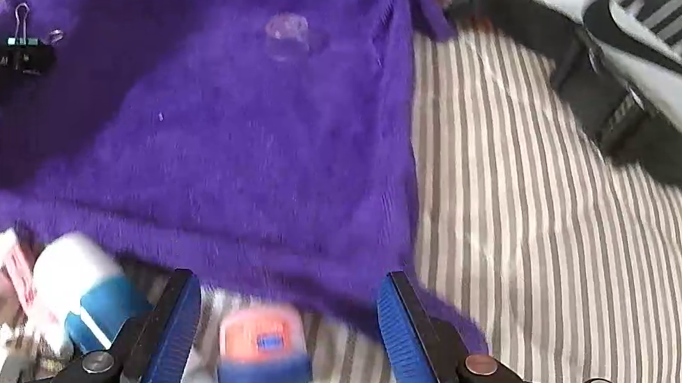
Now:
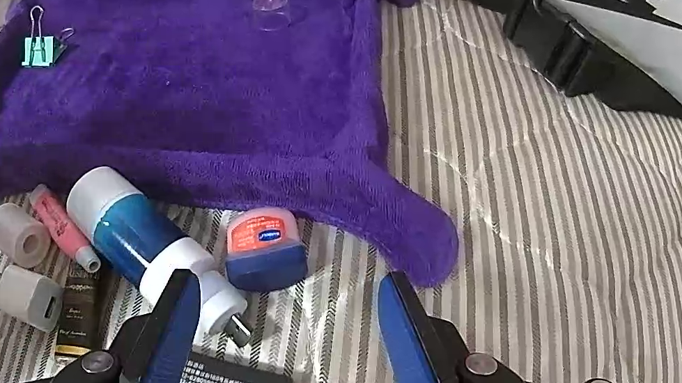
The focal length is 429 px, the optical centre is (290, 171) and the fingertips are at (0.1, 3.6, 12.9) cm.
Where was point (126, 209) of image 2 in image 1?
[101, 300]
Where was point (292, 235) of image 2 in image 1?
[296, 340]
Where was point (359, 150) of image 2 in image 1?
[381, 235]
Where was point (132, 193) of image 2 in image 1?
[110, 277]
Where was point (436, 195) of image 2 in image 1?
[466, 290]
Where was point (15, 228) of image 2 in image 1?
out of view
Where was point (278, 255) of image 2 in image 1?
[278, 366]
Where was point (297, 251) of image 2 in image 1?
[301, 362]
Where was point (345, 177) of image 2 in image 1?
[362, 268]
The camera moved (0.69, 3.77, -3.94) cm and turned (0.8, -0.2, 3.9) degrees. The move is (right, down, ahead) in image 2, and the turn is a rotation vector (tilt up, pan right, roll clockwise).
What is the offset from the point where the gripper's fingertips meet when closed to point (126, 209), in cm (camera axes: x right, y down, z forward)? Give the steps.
In image 1: (101, 300)
Lens distortion: too large to triangulate
Estimated depth ≈ 18.6 cm
Right of the camera ≈ -7.5 cm
Down from the camera ≈ 1.7 cm
From the fingertips = (right, down, depth) − fingertips = (-7.5, 1.7, 18.6) − (0.1, 3.6, 12.9) = (-7.6, -1.9, 5.7) cm
If I closed now, would that point be between the fingertips? no
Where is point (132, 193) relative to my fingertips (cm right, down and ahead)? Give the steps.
In image 1: (110, 277)
Lens distortion: too large to triangulate
Estimated depth ≈ 19.4 cm
Right of the camera ≈ -7.5 cm
Down from the camera ≈ 1.1 cm
From the fingertips = (right, down, depth) − fingertips = (-7.5, 1.1, 19.4) − (0.1, 3.6, 12.9) = (-7.6, -2.5, 6.5) cm
If I closed now, would that point be between the fingertips? no
